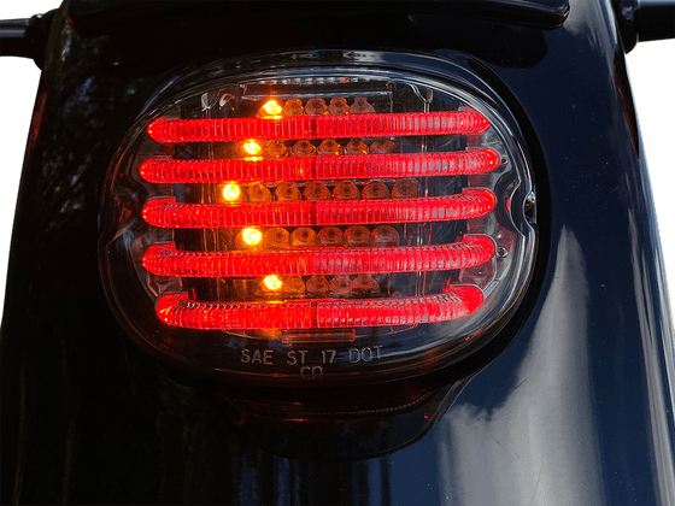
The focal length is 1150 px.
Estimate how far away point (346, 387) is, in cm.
37.9
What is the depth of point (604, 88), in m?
0.41
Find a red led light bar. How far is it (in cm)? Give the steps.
Position in the image: (320, 168)
Endpoints: (139, 171), (500, 160)
Apparent size = √((500 - 139)² + (171 - 160)²) = 361 px
Real size ≈ 11.5 cm
Distance = focal length × real size / apparent size = 1150 × 11.5 / 361 = 36.6 cm
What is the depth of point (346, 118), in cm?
36.6
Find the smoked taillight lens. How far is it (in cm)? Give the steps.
Position in the image: (315, 225)
Endpoints: (101, 240), (524, 215)
Apparent size = √((524 - 101)² + (240 - 215)²) = 424 px
Real size ≈ 13.9 cm
Distance = focal length × real size / apparent size = 1150 × 13.9 / 424 = 37.7 cm
